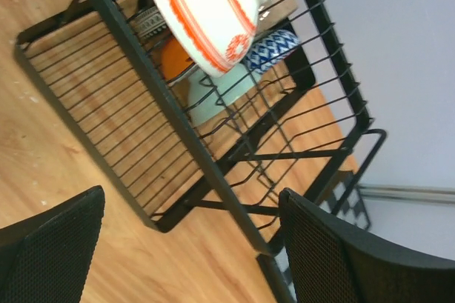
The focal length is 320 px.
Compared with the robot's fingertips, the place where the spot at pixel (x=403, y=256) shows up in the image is lower.
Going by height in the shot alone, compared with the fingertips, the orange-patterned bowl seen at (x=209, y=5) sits higher.
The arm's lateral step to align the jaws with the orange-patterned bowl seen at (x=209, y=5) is 9 mm to the right.
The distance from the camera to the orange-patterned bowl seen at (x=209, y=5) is 197 mm.
